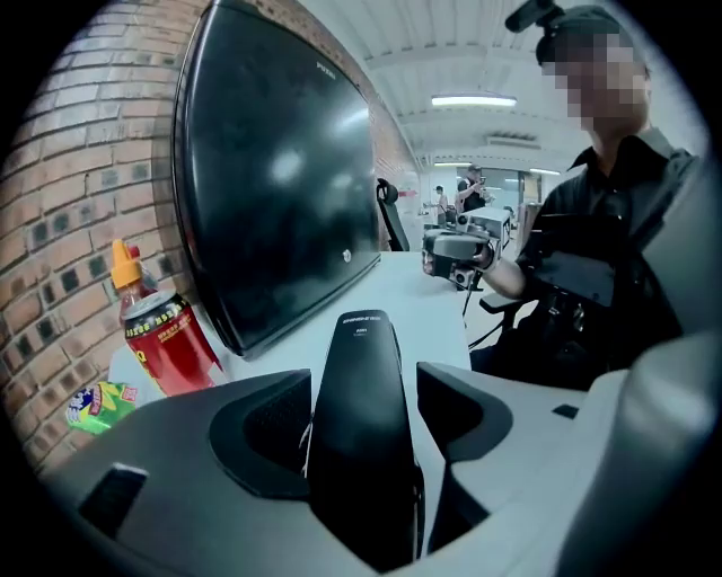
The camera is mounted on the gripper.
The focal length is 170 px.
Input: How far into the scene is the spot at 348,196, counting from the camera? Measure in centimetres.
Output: 30.1
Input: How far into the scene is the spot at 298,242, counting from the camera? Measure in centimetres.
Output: 21.6
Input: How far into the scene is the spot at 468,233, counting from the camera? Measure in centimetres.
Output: 25.6
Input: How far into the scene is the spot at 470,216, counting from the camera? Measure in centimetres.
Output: 25.9
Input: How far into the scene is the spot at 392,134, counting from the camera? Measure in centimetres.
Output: 192.2
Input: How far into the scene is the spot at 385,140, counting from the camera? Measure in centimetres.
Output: 168.6
